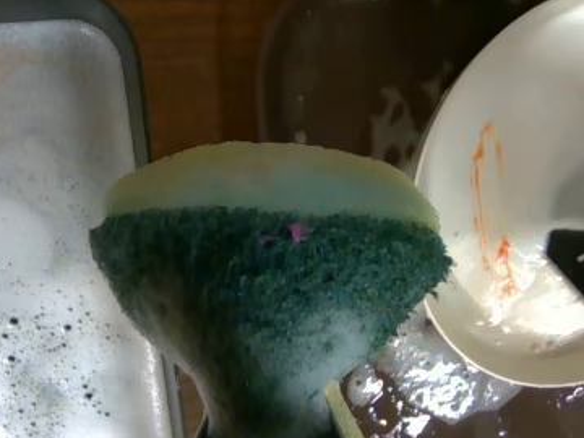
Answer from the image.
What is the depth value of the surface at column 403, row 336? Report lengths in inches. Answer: 10.2 in
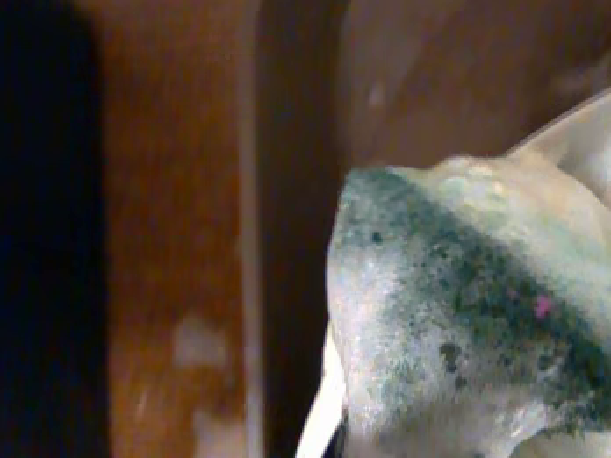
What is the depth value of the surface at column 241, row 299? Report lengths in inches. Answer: 5.1 in
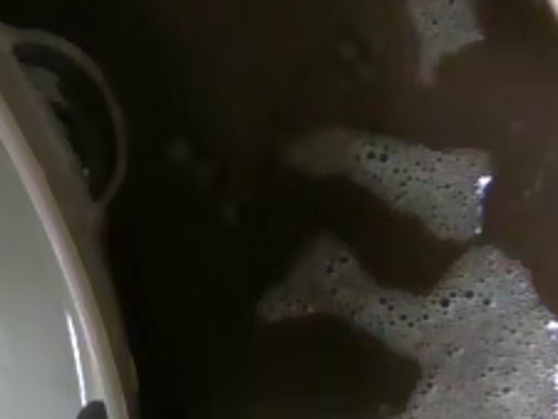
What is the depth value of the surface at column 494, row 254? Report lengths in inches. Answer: 3.3 in
